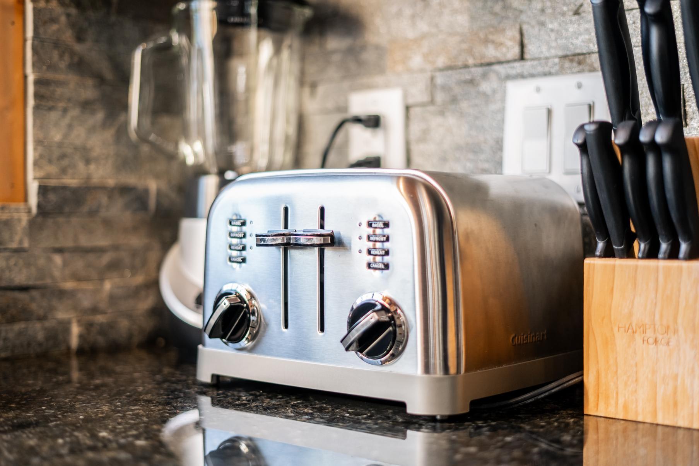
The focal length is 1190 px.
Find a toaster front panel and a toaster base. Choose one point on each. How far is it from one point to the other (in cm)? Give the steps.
Toaster front panel: pixel (317, 272), depth ≈ 106.1 cm
Toaster base: pixel (389, 381), depth ≈ 101.2 cm
Offset across the image ≈ 11.1 cm
Depth offset = 106.1 − 101.2 = 4.9 cm
Straight-line distance = √(offset across the image² + depth offset²) = √(11.1² + 4.9²) = 12.1 cm
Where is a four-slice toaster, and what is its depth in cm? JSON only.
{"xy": [393, 284], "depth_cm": 101.1}
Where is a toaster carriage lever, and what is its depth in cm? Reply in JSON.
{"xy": [296, 238], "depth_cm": 106.3}
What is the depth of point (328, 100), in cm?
149.4
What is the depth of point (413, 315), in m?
0.996
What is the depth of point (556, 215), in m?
1.118
